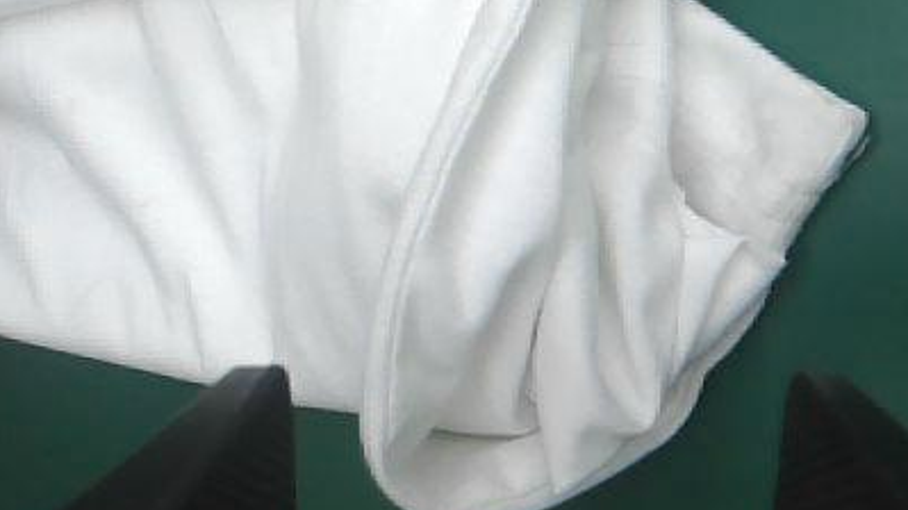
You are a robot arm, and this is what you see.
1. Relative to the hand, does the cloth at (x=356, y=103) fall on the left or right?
left
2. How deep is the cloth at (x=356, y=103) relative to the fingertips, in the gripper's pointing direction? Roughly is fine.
4 in
